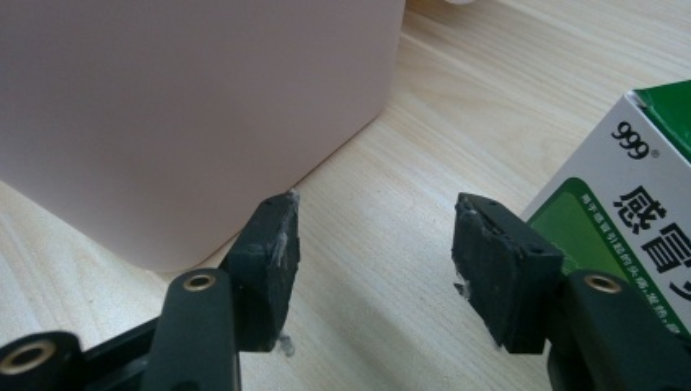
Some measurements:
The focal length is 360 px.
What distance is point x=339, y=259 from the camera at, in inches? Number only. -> 5.9
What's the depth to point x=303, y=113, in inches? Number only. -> 5.3
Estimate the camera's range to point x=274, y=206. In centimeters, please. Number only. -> 9.3
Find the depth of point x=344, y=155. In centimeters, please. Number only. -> 17.7
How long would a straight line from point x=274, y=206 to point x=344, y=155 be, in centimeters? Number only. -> 8.9
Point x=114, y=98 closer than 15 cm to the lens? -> yes
